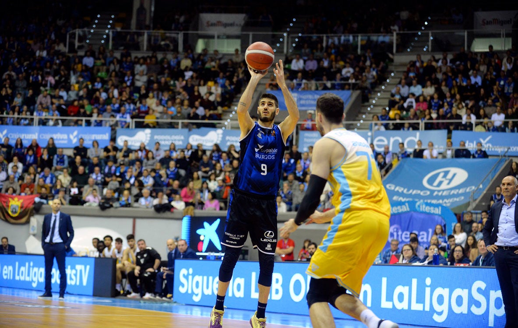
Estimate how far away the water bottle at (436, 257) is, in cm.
1235.2
